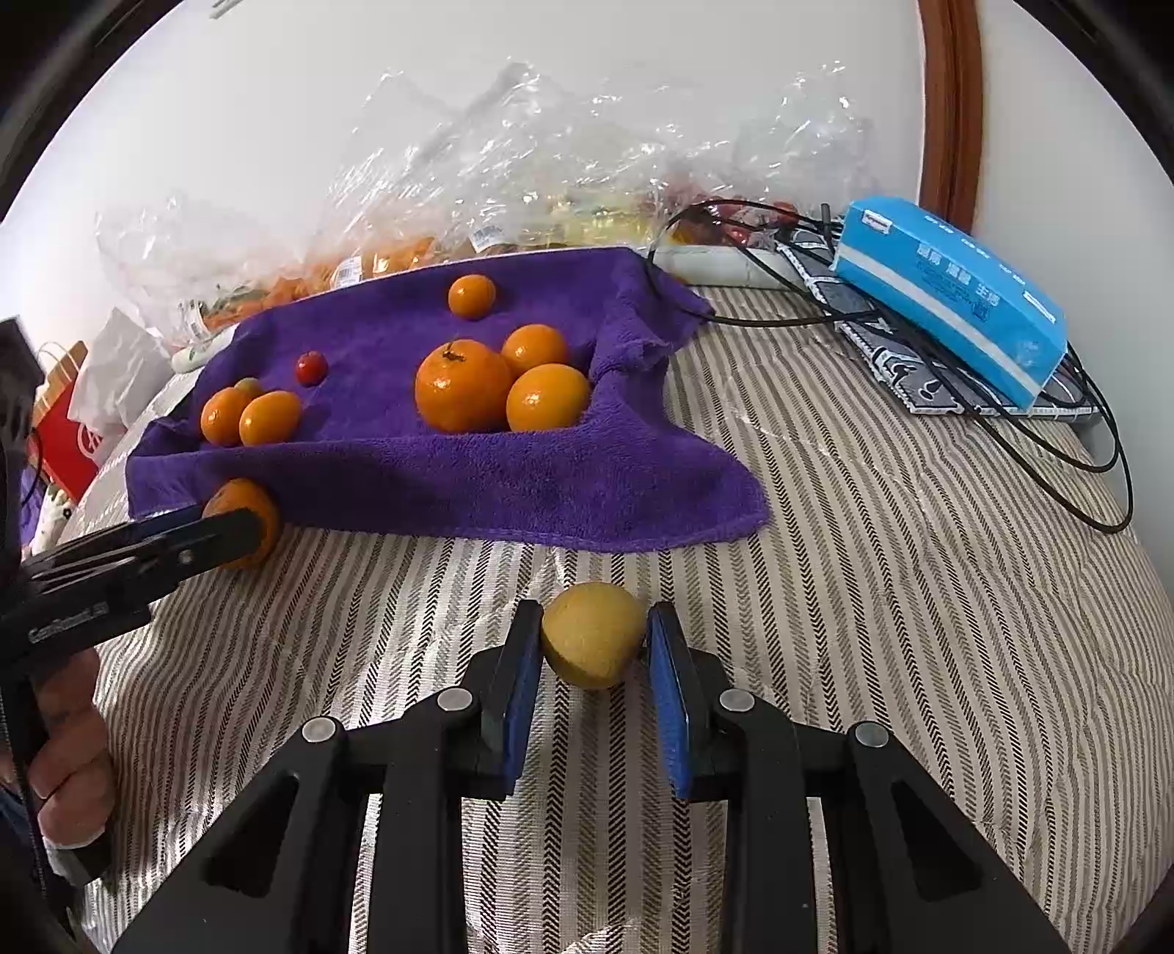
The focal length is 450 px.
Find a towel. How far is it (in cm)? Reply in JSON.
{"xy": [470, 470], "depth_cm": 14.5}
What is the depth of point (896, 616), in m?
0.12
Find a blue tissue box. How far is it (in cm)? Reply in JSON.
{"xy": [954, 294], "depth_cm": 17.4}
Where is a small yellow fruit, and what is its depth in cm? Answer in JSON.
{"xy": [591, 633], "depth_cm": 10.4}
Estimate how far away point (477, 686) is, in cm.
8.4
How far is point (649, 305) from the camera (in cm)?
22.7
